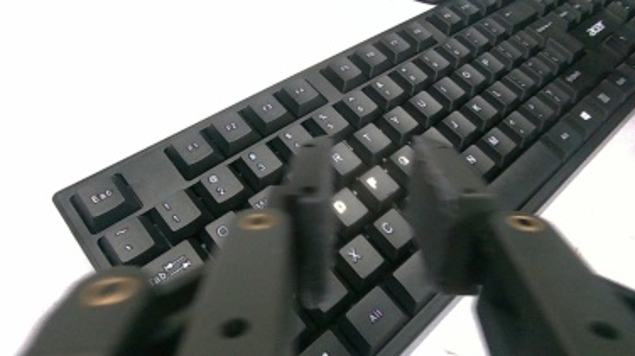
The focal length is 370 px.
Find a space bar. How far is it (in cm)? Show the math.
Position in the image: (515, 184)
Opposite edges: (513, 164), (537, 187)
Size in pixels = √((537 - 513)² + (187 - 164)²) = 33 px
Actual size ≈ 1.6 cm
Depth = focal length × actual size / size in pixels = 370 × 1.6 / 33 = 17.9 cm
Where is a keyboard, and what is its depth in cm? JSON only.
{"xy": [510, 78], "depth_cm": 20.4}
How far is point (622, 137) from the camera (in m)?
0.226
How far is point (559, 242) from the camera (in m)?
0.073
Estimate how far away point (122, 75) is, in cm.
19.1
